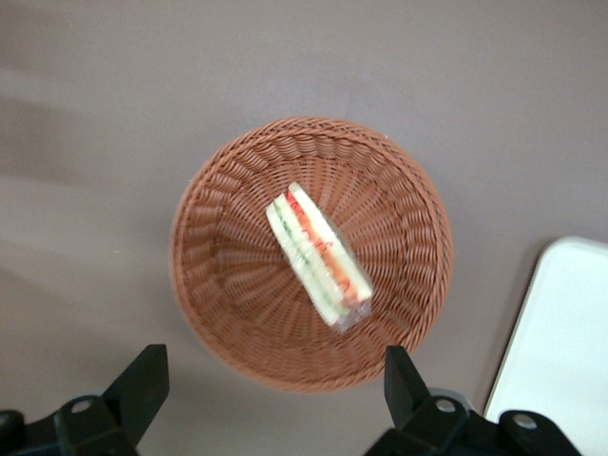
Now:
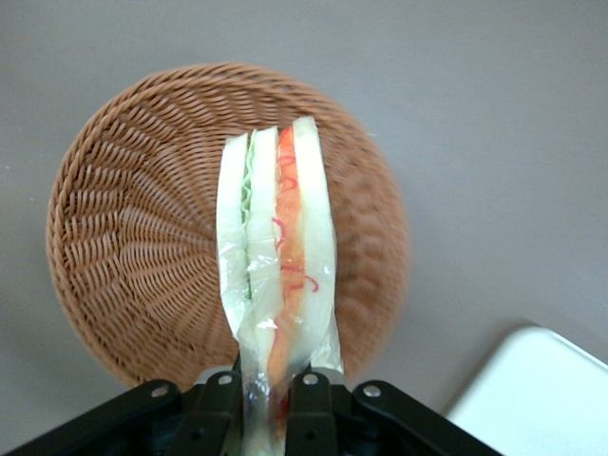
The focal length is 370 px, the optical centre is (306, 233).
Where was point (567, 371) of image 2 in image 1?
[595, 268]
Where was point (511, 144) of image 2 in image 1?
[494, 109]
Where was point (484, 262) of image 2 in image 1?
[503, 205]
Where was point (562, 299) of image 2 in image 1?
[573, 213]
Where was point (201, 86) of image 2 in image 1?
[258, 145]
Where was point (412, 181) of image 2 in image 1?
[429, 162]
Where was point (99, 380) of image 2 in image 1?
[233, 394]
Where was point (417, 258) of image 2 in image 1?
[451, 218]
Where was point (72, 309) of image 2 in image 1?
[209, 339]
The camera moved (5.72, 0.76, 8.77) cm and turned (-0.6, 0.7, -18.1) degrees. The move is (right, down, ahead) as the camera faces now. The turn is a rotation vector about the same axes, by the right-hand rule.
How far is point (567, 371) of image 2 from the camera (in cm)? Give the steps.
Match in image 1: (595, 268)
Lens distortion: small
Corrected for the turn = (595, 268) rotated by (0.6, -0.7, 18.1) degrees = (563, 350)
Disparity in y = 350 - 371 = -21 px
Pixels from centre = 350 - 233 = 117 px
Depth = (focal length * move down - pixels from centre * move ahead) / disparity = (370 * 0.76 - 117 * 8.77) / (-21) = (281.2 - 1026.09) / (-21) = -744.89 / (-21) = 35.5 cm
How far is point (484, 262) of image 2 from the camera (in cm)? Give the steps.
Match in image 1: (503, 205)
Lens distortion: small
Corrected for the turn = (503, 205) rotated by (0.6, -0.7, 18.1) degrees = (497, 263)
Disparity in x = 497 - 484 = 13 px
Pixels from centre = 497 - 306 = 191 px
Depth = (focal length * move right - pixels from centre * move ahead) / disparity = (370 * 5.72 - 191 * 8.77) / 13 = (2116.4 - 1675.07) / 13 = 441.33 / 13 = 33.9 cm
